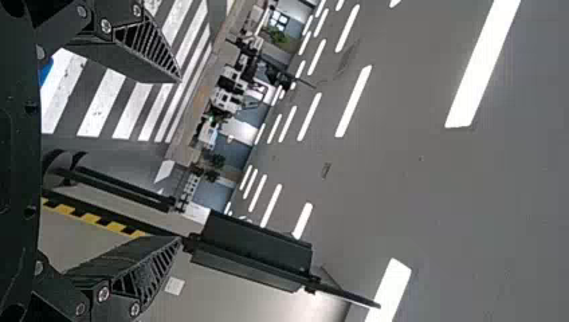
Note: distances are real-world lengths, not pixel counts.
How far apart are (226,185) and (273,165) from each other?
16.581ft

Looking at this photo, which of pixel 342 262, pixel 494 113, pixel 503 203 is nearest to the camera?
pixel 503 203

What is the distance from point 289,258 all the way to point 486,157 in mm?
1452

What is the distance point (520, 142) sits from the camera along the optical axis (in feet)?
5.693

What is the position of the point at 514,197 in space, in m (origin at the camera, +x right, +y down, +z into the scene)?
(1.301, 0.219, 1.632)

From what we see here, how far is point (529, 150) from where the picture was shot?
1665 millimetres

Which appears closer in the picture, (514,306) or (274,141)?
(514,306)

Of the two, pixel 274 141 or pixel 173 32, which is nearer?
pixel 173 32

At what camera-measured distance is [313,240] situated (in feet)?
12.638

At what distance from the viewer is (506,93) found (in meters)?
1.961

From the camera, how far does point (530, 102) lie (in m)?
1.773

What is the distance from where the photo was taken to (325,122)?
209.85 inches

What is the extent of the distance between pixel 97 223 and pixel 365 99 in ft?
11.374

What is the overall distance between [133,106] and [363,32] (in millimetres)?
4244

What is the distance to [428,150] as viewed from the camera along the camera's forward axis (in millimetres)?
2467

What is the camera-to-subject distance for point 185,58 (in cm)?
432.0

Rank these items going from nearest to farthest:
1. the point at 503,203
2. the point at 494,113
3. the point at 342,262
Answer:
the point at 503,203 < the point at 494,113 < the point at 342,262

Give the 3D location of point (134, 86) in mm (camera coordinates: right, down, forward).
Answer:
(-1532, -745, 2945)

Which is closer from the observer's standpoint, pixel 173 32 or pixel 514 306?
pixel 514 306

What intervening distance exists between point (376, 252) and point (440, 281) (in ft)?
2.429

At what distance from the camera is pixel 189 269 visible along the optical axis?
2.278 m

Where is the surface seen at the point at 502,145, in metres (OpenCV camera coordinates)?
(1.384, -0.088, 1.833)

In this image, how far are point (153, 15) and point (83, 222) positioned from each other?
73.30 inches
